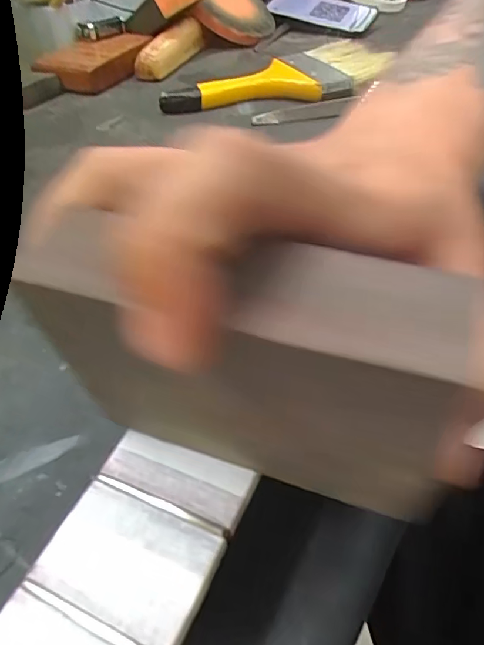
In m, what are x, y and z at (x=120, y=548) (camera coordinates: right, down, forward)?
(-0.034, 0.063, 0.123)

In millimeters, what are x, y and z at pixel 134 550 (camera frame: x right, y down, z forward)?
(-29, 63, 122)

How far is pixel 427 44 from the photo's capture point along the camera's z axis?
183mm

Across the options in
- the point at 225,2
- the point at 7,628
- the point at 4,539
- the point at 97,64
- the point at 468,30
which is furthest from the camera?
the point at 225,2

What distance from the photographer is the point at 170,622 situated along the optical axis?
109mm

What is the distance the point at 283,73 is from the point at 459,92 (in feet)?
1.064

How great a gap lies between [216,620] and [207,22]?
0.634 m

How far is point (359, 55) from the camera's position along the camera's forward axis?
44.0cm

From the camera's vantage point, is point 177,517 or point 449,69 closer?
point 177,517

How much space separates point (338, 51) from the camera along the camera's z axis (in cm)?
46.5

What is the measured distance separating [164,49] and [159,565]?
0.523 m

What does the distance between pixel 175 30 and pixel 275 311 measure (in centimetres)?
56.6

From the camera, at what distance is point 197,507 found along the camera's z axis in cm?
12.9

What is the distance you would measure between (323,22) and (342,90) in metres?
0.290

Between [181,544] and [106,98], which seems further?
[106,98]

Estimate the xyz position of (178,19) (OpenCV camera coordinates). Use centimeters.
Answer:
(-7.8, -36.9, 54.1)

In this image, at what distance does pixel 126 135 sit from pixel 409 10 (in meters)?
0.575

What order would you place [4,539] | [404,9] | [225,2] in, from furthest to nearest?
1. [404,9]
2. [225,2]
3. [4,539]

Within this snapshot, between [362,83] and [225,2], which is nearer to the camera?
[362,83]

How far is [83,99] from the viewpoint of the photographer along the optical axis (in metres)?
0.449

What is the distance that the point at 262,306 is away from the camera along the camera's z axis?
0.278 feet

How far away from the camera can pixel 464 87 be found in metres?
0.163

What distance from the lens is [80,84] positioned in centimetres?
45.3
